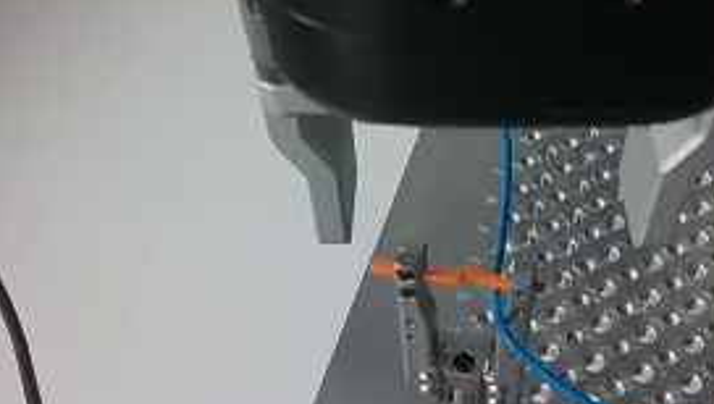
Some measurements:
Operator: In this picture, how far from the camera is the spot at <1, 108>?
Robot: 1.50 metres
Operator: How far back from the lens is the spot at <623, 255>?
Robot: 0.37 metres
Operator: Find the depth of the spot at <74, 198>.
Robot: 1.34 metres
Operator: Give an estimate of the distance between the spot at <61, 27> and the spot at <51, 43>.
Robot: 0.05 metres
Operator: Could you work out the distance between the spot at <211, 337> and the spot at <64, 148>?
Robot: 0.50 metres
